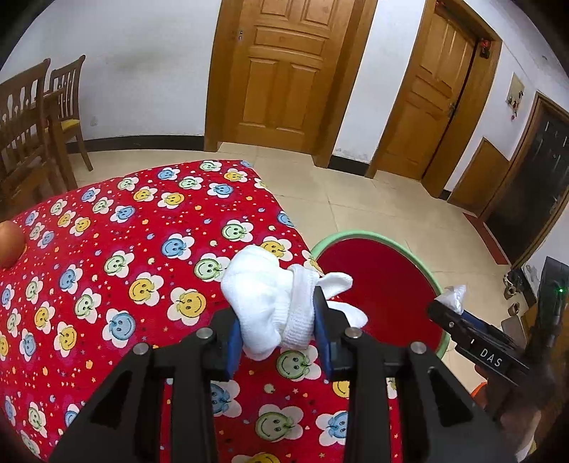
need distance the white sock near (270, 303) to the counter near (107, 285)
A. 13.0 cm B. 6.3 cm C. 18.8 cm D. 9.0 cm
Answer: C
Compared to the surface at (293, 272), how much farther from the lens is the counter near (107, 285)?
A. 23.0 cm B. 5.5 cm C. 11.3 cm
Answer: B
please estimate depth for the white sock near (270, 303)
A. 40.0 cm B. 19.6 cm C. 9.6 cm
Answer: C
Which is nearer in depth, the surface at (278, 74) or the surface at (259, 393)?
A. the surface at (278, 74) B. the surface at (259, 393)
Answer: B
what's the real distance the surface at (161, 364) to the surface at (259, 393)
A. 11.1 cm B. 7.0 cm C. 4.4 cm
Answer: A
The surface at (192, 274) and the surface at (163, 116): distance?
A. 45.9 cm B. 86.7 cm C. 24.3 cm D. 163.8 cm
Answer: D
